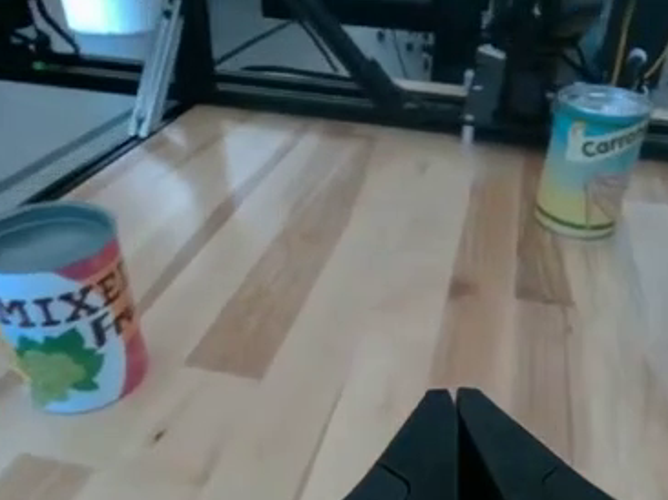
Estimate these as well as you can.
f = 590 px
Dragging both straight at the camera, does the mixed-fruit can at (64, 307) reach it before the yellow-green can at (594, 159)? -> yes
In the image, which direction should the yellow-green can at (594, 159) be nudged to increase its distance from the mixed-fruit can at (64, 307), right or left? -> right
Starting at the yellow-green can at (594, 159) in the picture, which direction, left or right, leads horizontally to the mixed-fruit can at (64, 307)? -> left
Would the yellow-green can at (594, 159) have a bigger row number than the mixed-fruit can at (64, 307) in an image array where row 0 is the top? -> no
